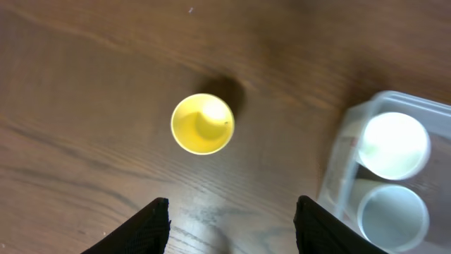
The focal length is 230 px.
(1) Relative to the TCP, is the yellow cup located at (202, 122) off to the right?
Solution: no
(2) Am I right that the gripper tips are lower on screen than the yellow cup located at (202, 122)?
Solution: yes
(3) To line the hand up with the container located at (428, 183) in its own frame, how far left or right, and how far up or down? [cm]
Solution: right 30.7 cm, then down 15.6 cm
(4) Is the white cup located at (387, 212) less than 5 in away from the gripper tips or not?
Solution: no
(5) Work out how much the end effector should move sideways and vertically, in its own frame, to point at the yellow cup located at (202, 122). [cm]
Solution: left 3.9 cm, then down 8.1 cm
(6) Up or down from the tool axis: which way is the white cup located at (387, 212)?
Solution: down
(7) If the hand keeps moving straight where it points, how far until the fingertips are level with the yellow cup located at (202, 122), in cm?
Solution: 26.2 cm
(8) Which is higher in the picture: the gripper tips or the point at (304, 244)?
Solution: the gripper tips
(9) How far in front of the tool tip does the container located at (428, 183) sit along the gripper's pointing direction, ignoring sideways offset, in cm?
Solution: 20.3 cm
